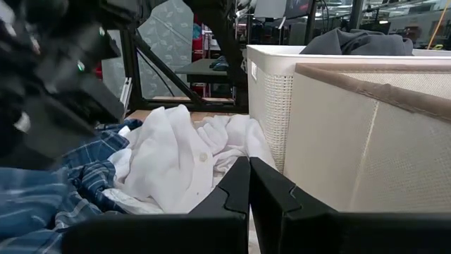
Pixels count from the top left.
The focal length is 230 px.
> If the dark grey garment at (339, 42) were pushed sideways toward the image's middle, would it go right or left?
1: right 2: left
2
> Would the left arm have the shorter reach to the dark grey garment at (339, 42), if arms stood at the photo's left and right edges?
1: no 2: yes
1
